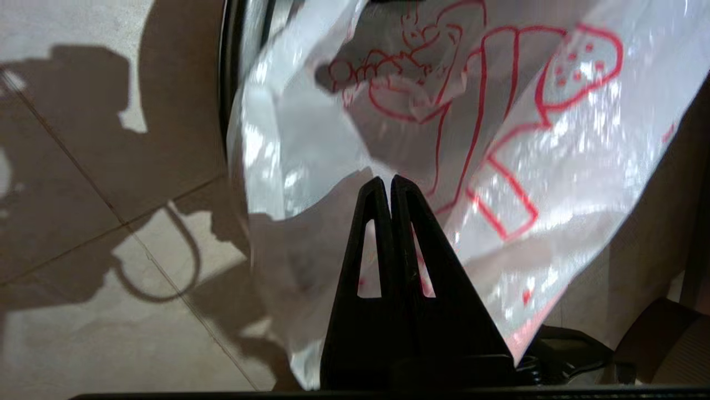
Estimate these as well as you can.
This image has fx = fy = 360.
I'm trying to tell which is farther from the camera, pixel (135,64) or pixel (171,201).
Answer:
Pixel (171,201).
Estimate the distance between the camera and pixel (15,198). No need to be exact.
Answer:
31 cm.
I'd like to know the distance between pixel (135,64) and pixel (136,375). No need to be exact.
Answer:
34 cm.
In this image, is pixel (44,65) over 50 cm away from the camera?
Answer:
Nope.
Checking: how far is pixel (5,223) from my camera right now? No need to be exact.
Answer:
31 cm.
what depth is pixel (118,111) at
No need to be exact.
Answer:
33 cm.
I'd like the distance from the camera to pixel (136,375). No need to be exact.
Answer:
41 cm.
